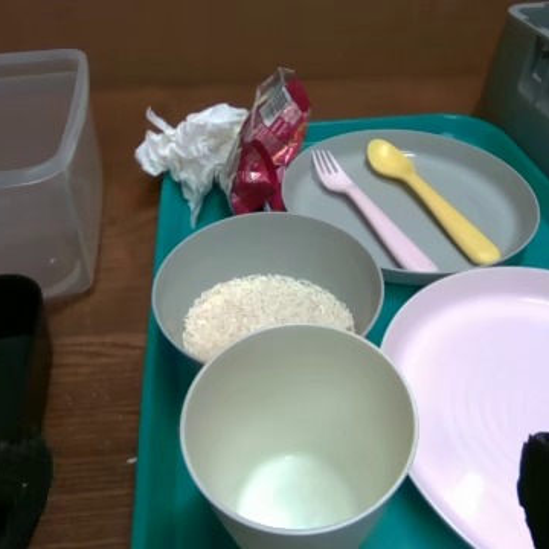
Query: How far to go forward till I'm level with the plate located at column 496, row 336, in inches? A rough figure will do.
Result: 7 in
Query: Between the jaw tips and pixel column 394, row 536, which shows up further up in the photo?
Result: the jaw tips
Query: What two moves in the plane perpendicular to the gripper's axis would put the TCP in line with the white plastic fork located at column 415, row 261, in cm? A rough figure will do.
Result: right by 9 cm / down by 7 cm
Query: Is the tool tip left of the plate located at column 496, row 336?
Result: yes
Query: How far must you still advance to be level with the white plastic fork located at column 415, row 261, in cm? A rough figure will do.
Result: 23 cm
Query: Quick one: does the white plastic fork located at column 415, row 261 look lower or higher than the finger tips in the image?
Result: higher
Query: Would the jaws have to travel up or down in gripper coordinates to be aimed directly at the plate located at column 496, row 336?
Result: down
